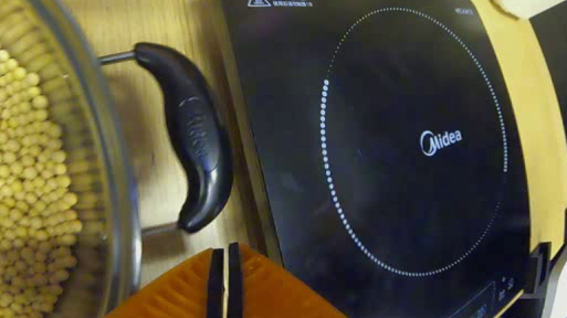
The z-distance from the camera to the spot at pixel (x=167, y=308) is 4 inches.
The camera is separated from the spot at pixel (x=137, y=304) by 4 inches.
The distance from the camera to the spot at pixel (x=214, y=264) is 5 inches.
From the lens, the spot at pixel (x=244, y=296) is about 4 inches away.
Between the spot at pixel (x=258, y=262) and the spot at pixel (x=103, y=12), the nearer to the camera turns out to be the spot at pixel (x=258, y=262).
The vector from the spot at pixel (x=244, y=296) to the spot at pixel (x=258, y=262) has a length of 1 inch.
